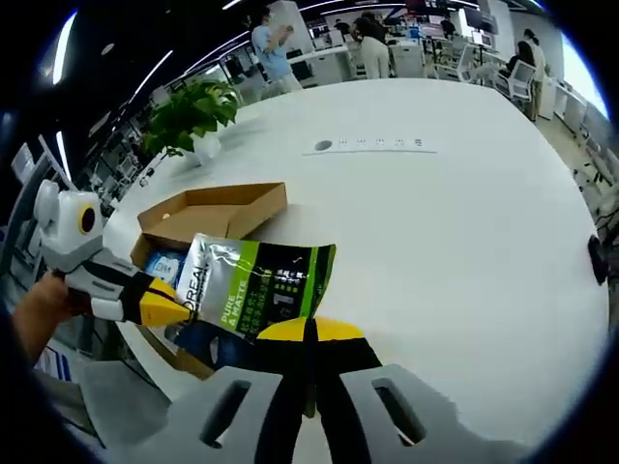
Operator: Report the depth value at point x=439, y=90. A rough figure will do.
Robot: Around 50 centimetres.
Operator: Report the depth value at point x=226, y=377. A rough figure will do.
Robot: Around 5 centimetres.
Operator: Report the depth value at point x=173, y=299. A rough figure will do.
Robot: Around 15 centimetres.
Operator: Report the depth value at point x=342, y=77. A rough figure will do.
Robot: Around 235 centimetres.
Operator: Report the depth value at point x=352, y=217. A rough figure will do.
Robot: Around 30 centimetres.
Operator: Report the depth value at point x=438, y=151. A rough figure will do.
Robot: Around 32 centimetres.
